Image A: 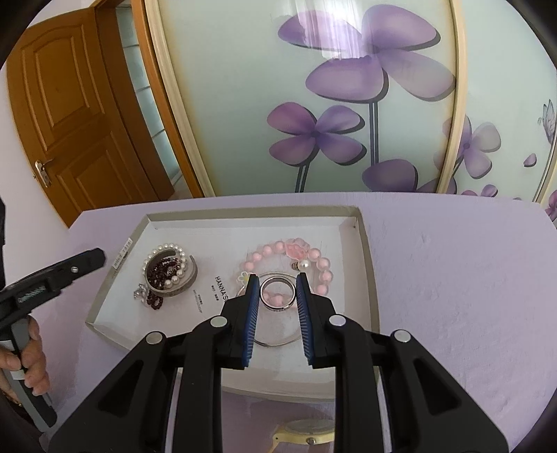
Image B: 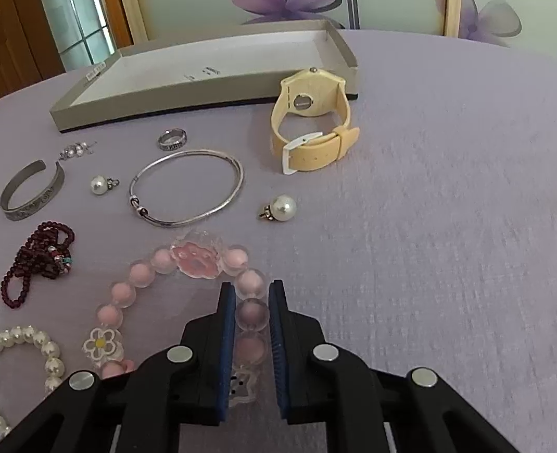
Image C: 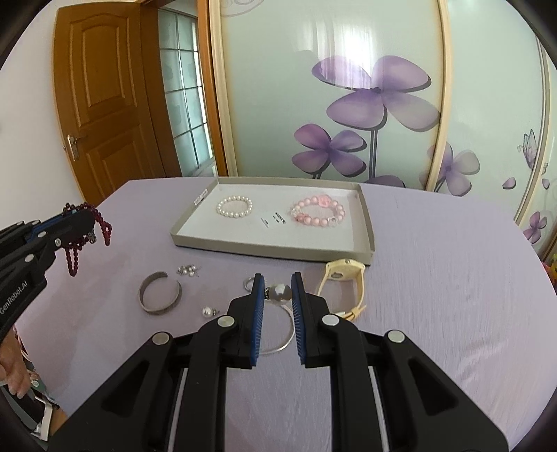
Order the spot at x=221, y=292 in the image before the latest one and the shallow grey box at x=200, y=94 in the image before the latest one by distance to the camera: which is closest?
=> the spot at x=221, y=292 in the image before the latest one
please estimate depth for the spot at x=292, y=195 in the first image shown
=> ~12 inches
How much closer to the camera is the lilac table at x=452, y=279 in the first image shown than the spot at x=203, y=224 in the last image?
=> 8 inches
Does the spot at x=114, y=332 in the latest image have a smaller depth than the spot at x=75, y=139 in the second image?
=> yes
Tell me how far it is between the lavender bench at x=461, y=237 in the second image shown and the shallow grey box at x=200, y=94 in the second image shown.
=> ~9 inches
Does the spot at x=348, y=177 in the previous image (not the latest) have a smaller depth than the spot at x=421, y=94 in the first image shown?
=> yes
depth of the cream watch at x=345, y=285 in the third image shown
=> ~10 inches
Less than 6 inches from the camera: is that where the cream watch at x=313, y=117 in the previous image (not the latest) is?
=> no
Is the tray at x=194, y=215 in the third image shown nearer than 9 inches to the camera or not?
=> no
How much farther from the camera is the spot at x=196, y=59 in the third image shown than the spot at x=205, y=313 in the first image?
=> 68 inches
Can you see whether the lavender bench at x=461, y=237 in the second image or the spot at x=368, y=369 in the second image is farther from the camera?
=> the lavender bench at x=461, y=237 in the second image
